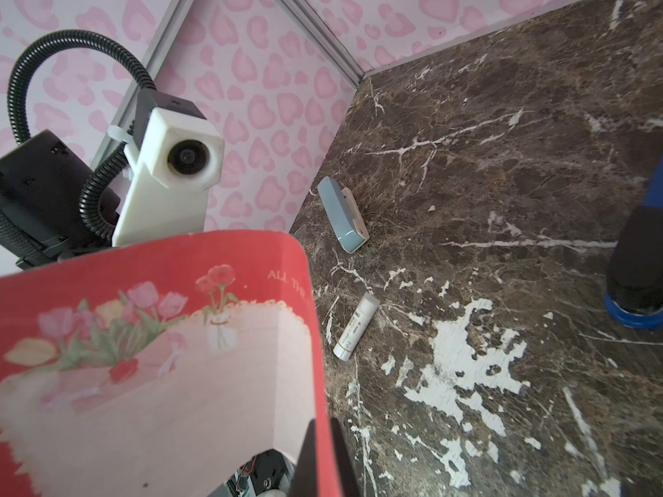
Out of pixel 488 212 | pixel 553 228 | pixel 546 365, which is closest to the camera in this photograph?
pixel 546 365

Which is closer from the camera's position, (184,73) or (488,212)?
(488,212)

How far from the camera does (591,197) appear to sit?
27.7cm

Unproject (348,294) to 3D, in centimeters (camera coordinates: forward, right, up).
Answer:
(46.6, 2.7, -7.2)

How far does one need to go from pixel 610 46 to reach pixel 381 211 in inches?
12.33

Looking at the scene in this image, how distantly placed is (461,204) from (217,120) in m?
0.549

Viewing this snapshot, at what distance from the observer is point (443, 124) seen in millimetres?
452

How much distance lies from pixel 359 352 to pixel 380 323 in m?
0.052

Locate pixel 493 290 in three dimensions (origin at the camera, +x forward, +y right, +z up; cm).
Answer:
(30.9, 17.6, -4.2)

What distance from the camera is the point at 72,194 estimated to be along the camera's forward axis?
180mm

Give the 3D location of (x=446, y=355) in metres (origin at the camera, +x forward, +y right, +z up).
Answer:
(0.319, 0.129, -0.113)

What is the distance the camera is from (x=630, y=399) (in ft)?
0.701

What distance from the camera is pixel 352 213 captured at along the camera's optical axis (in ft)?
1.664

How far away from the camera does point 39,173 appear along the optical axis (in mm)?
167

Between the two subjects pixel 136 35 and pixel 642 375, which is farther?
pixel 136 35

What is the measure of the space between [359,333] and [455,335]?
13.2 cm

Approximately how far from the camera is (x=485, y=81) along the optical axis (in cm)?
42.4

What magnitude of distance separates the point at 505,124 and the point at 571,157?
97mm

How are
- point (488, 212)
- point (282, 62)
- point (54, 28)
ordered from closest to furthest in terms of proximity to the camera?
point (488, 212)
point (54, 28)
point (282, 62)

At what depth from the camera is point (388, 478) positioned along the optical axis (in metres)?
0.314

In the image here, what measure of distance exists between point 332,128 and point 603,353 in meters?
0.713

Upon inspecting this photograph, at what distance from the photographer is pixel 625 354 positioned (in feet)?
0.734

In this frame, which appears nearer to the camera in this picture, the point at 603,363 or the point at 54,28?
the point at 603,363
